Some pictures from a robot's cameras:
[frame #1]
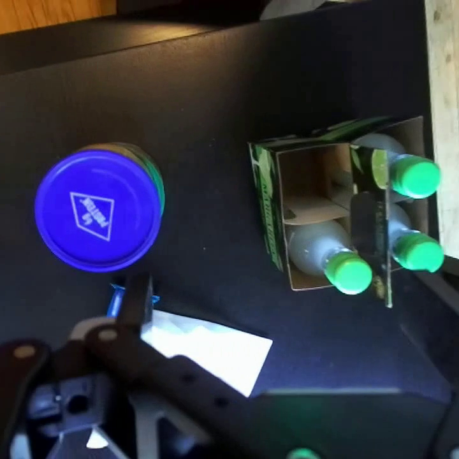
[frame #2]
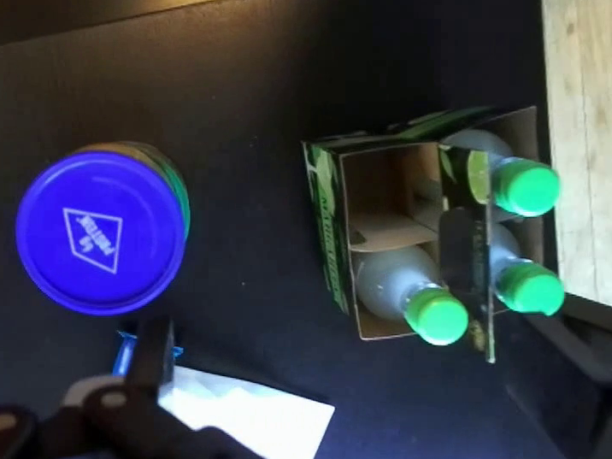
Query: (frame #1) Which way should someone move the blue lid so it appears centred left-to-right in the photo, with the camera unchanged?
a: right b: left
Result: a
